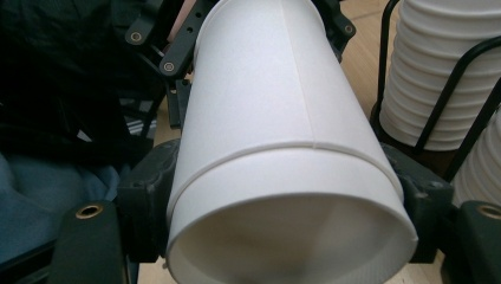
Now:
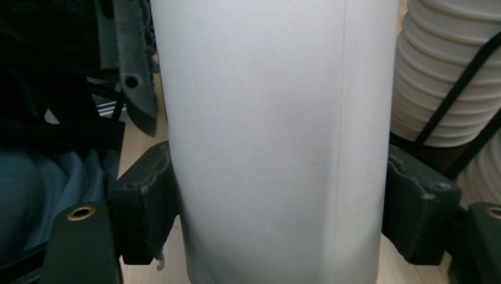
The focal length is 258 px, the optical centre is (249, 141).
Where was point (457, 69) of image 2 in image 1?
[442, 80]
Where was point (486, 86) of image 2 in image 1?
[468, 94]
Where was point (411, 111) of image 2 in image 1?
[409, 119]
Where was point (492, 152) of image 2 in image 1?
[478, 152]
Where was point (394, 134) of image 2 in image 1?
[395, 139]
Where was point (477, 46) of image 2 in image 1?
[455, 61]
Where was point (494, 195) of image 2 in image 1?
[482, 191]
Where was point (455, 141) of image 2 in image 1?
[451, 144]
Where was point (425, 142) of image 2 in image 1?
[425, 146]
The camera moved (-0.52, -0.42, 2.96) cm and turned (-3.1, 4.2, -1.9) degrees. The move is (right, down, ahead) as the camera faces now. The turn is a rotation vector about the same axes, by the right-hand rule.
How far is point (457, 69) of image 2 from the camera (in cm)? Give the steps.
In image 1: (442, 80)
Lens distortion: small
Corrected for the turn = (442, 80) rotated by (3.1, -4.2, 1.9) degrees = (418, 74)
Disparity in x = 418 - 457 = -39 px
Pixels from centre = 418 - 249 = 169 px
Depth = (focal length * move right - pixels from centre * move ahead) / disparity = (258 * (-0.52) - 169 * 2.96) / (-39) = (-134.16 - 500.24) / (-39) = -634.4 / (-39) = 16.3 cm
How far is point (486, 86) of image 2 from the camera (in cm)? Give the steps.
In image 1: (468, 94)
Lens distortion: small
Corrected for the turn = (468, 94) rotated by (3.1, -4.2, 1.9) degrees = (441, 89)
Disparity in x = 441 - 486 = -45 px
Pixels from centre = 441 - 249 = 192 px
Depth = (focal length * move right - pixels from centre * move ahead) / disparity = (258 * (-0.52) - 192 * 2.96) / (-45) = (-134.16 - 568.32) / (-45) = -702.48 / (-45) = 15.6 cm
